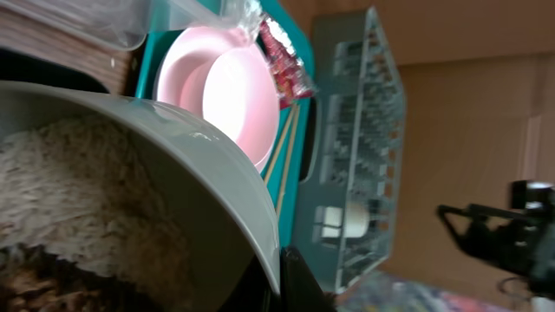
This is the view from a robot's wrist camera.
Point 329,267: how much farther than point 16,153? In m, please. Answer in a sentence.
Point 329,267 is more remote from the camera than point 16,153 by 0.340 meters.
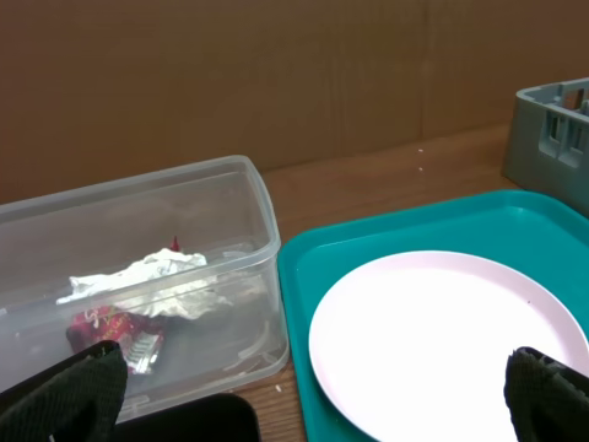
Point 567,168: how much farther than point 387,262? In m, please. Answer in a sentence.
Point 567,168 is more remote from the camera than point 387,262 by 0.053 meters.
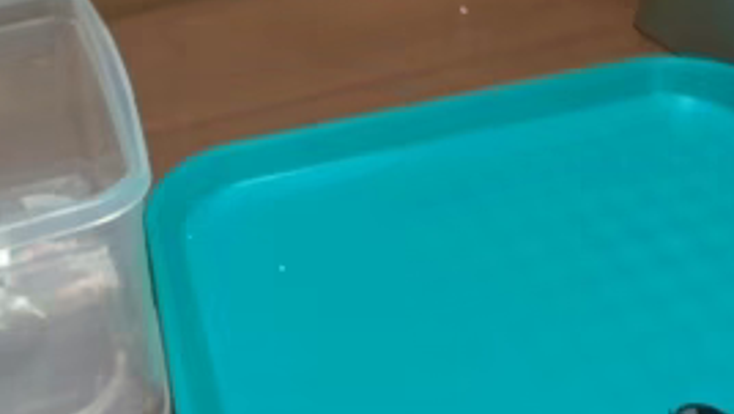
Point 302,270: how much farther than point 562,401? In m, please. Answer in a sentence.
Point 302,270 is more remote from the camera than point 562,401 by 0.056 meters.
